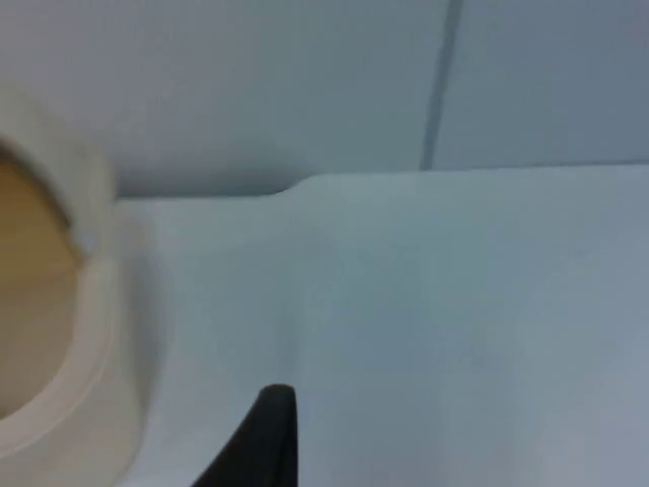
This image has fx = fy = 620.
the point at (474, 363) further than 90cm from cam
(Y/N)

N

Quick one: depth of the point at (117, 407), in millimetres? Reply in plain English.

In camera coordinates, the point at (117, 407) has a depth of 395mm.

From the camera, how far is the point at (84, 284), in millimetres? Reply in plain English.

In camera coordinates, the point at (84, 284) has a depth of 382mm.

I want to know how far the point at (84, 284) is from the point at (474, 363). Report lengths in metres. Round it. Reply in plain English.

From the point at (84, 284) to the point at (474, 363) it is 0.30m.

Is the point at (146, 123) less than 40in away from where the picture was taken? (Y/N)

Y

